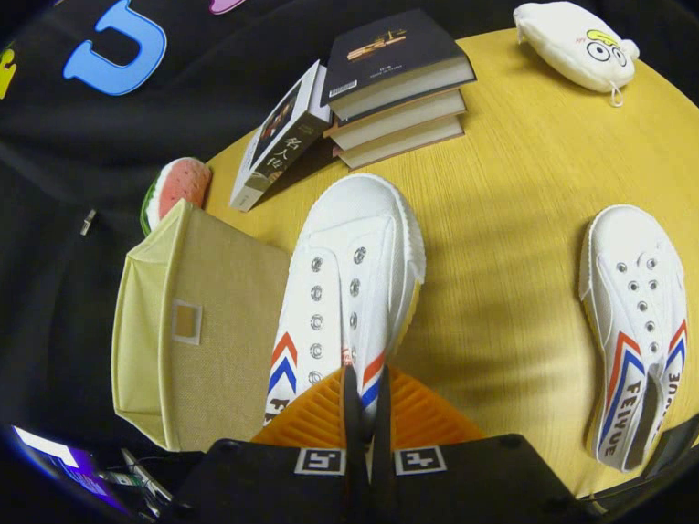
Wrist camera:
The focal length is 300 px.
[request] Measure the straight-line distance from the yellow table at pixel (517, 211) to the point at (458, 435). Answer in inches. Spell it out.
[reply] Ten inches.
[request] Okay, how far behind the white canvas shoe at pixel (348, 285) does the yellow table at pixel (517, 211) sit (inches)? Spell it out.
[reply] Four inches.
[request] Find which of the point at (219, 408) and the watermelon-slice toy at pixel (174, 188) lies farther from the camera.
[reply] The watermelon-slice toy at pixel (174, 188).
[request] What's the camera depth reading for the beige fabric storage box at pixel (206, 334) (inches)? Spell it out.
[reply] Ten inches.
[request] The beige fabric storage box at pixel (206, 334) to the watermelon-slice toy at pixel (174, 188), how far (inches)? Spell it out.
[reply] Nineteen inches.
[request] Estimate the true distance between the point at (464, 313) and the white canvas shoe at pixel (348, 285). Answer in inches. Spell it out.
[reply] Six inches.
[request] What's the straight distance from the point at (219, 408) over to the point at (514, 333) (inches)? Spell it out.
[reply] Eleven inches.
